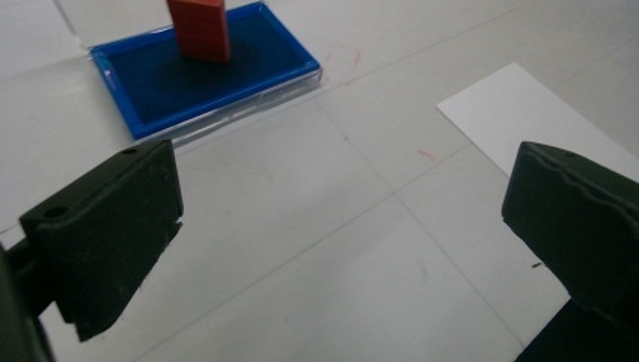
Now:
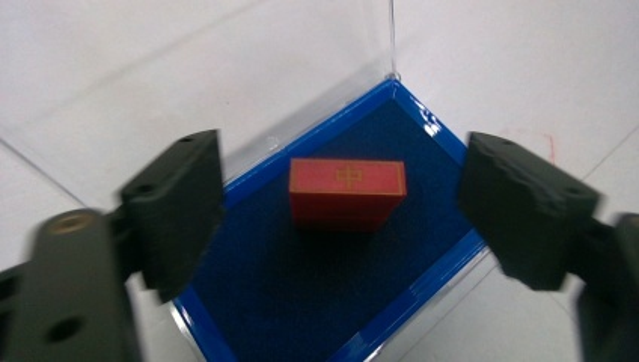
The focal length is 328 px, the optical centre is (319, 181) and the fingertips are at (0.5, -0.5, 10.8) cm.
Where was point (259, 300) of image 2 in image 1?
[153, 83]
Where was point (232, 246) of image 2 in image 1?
[143, 59]
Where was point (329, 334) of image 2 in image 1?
[187, 100]
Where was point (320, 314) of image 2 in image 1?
[185, 92]
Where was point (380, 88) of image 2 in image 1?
[251, 4]
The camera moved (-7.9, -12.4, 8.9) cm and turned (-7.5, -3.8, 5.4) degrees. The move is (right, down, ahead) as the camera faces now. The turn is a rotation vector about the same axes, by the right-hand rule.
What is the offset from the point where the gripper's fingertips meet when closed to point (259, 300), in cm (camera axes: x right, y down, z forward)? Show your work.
Match in image 1: (153, 83)
Lens distortion: small
With the camera's turn undone = (153, 83) rotated by (7.5, 3.8, -5.4) degrees = (162, 54)
Disparity in y = 54 - 300 = -246 px
Pixels from centre = 54 - 181 = -127 px
Depth = (focal length * move down - pixels from centre * move ahead) / disparity = (328 * (-12.4) - (-127) * 8.9) / (-246) = (-4067.2 - (-1130.3)) / (-246) = -2936.9 / (-246) = 11.9 cm
Right of the camera = (x - centre x) * depth / focal length = (259 - 319) * 11.9 / 328 = -2.2 cm
Down from the camera = (y - centre y) * depth / focal length = (300 - 181) * 11.9 / 328 = 4.3 cm
Offset = (right, down, depth) - fingertips = (-2.2, 4.3, 11.9) - (0.5, -0.5, 10.8) = (-2.7, 4.8, 1.1) cm
If I closed now, would that point be between the fingertips? no
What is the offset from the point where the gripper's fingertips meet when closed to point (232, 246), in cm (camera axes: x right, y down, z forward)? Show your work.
Match in image 1: (143, 59)
Lens distortion: small
With the camera's turn undone = (143, 59) rotated by (7.5, 3.8, -5.4) degrees = (149, 30)
Disparity in y = 30 - 246 = -216 px
Pixels from centre = 30 - 181 = -151 px
Depth = (focal length * move down - pixels from centre * move ahead) / disparity = (328 * (-12.4) - (-151) * 8.9) / (-216) = (-4067.2 - (-1343.9)) / (-216) = -2723.3 / (-216) = 12.6 cm
Right of the camera = (x - centre x) * depth / focal length = (232 - 319) * 12.6 / 328 = -3.3 cm
Down from the camera = (y - centre y) * depth / focal length = (246 - 181) * 12.6 / 328 = 2.5 cm
Offset = (right, down, depth) - fingertips = (-3.3, 2.5, 12.6) - (0.5, -0.5, 10.8) = (-3.8, 3.0, 1.8) cm
If I closed now, would that point be between the fingertips? no
